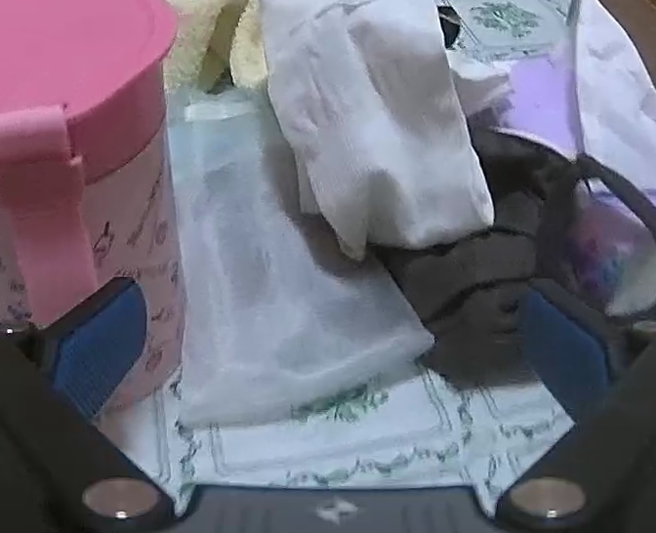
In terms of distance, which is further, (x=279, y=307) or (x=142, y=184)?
(x=279, y=307)

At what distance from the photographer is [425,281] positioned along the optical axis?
27.3cm

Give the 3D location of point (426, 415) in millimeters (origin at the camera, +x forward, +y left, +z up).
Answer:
(266, -36, -56)

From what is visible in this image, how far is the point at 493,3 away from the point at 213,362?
0.366 meters

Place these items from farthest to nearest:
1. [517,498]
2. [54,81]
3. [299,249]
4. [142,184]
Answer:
[299,249] > [142,184] > [54,81] > [517,498]

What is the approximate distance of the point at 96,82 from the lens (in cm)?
17.8

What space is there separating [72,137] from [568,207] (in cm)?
17.6

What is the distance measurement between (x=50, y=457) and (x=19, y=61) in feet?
0.484

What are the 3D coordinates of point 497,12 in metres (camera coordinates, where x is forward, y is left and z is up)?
(0.490, -0.123, 0.180)

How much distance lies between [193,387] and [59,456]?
7.56 inches

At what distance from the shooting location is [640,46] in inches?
15.72

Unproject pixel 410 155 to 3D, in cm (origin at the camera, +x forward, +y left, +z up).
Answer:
(26.6, -3.0, 4.1)

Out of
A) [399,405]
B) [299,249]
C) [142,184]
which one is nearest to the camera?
[142,184]

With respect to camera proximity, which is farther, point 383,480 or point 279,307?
point 279,307

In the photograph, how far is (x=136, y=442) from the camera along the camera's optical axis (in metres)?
0.253

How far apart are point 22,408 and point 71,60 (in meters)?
0.134

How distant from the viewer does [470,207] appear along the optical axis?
26.4 centimetres

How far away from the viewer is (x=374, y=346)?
27.8 centimetres

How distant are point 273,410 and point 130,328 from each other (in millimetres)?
142

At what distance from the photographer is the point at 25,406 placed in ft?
0.255

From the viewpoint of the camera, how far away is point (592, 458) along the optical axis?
0.226 ft

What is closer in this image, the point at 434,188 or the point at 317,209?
the point at 434,188

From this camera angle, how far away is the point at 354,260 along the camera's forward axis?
294 millimetres
